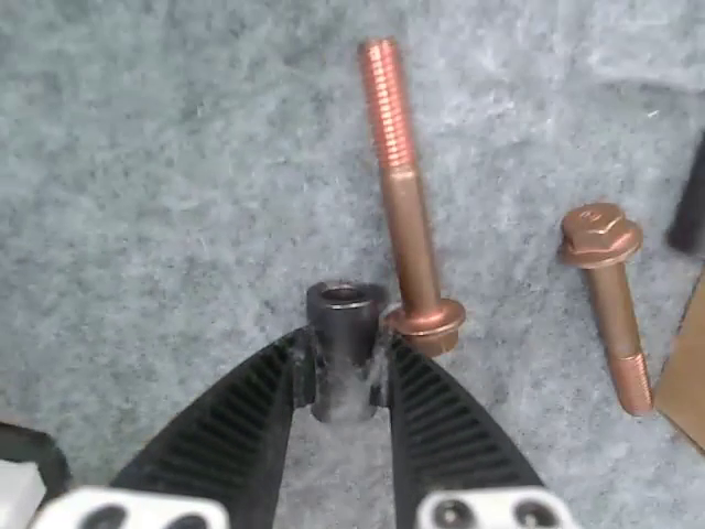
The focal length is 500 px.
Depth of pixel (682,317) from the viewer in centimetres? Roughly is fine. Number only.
16
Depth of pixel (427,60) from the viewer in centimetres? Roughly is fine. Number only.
12
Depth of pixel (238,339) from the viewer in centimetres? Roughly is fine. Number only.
14
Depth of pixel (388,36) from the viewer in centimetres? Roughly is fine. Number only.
12
